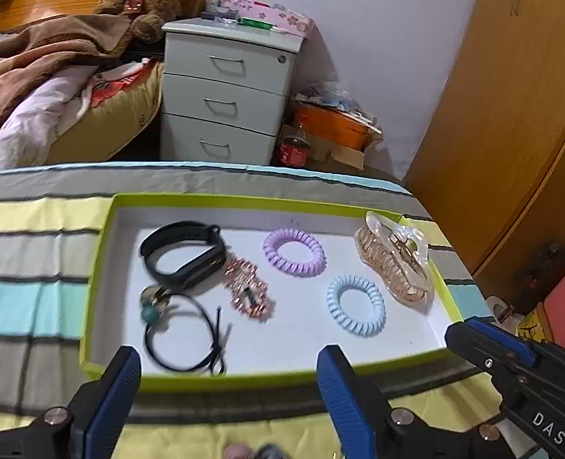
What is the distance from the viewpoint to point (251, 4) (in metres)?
1.00

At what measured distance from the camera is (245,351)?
0.20 meters

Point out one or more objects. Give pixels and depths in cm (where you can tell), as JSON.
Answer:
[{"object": "teal bead", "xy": [150, 313], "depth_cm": 18.7}, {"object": "black band", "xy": [182, 258]}, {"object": "shallow tray", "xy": [98, 294], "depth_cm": 17.8}, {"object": "pink beaded clip", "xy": [248, 288], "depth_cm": 23.6}, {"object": "blue coil tie", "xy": [356, 306]}, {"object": "purple coil tie", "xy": [292, 252]}]

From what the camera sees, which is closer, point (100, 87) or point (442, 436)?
point (442, 436)

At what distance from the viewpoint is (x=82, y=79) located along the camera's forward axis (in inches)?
26.36

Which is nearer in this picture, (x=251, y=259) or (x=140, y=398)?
(x=140, y=398)

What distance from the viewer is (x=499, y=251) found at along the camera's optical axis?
687mm

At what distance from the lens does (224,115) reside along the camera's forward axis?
96.4 centimetres

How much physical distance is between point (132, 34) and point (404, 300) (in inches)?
42.10

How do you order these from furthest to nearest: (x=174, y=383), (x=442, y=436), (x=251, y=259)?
(x=251, y=259) → (x=174, y=383) → (x=442, y=436)

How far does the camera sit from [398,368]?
21.9cm

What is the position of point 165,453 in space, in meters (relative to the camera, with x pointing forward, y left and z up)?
(0.137, 0.060, -0.123)

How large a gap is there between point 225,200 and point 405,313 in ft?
0.61

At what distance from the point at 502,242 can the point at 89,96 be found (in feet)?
3.62

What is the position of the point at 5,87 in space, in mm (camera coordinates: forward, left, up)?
(531, 662, 394)

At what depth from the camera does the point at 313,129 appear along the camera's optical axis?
1187 mm

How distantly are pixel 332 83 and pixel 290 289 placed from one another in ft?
3.99

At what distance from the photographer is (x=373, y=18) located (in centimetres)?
109.5
